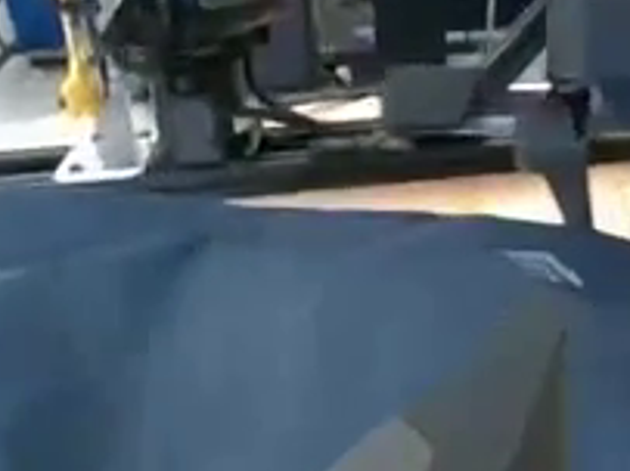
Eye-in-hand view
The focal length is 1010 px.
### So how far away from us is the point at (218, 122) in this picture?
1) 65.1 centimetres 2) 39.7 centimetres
1) 65.1 centimetres

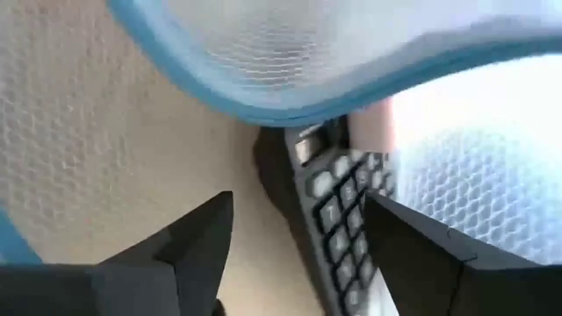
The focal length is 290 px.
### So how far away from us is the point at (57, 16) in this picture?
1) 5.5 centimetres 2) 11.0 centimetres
2) 11.0 centimetres

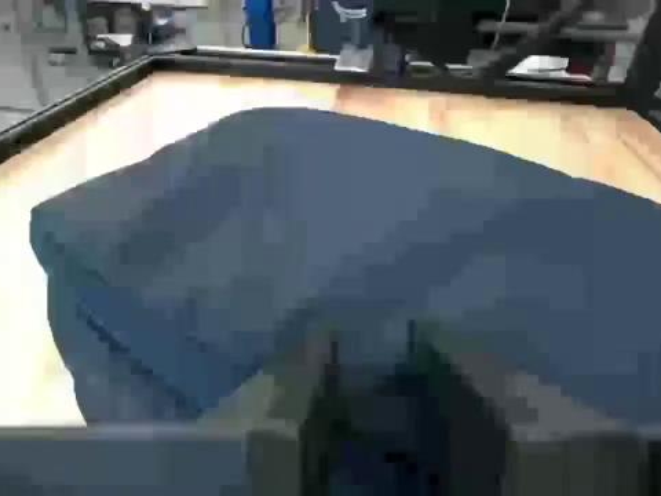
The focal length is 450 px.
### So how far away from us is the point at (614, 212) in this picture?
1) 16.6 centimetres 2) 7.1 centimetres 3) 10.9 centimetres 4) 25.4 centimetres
1) 16.6 centimetres

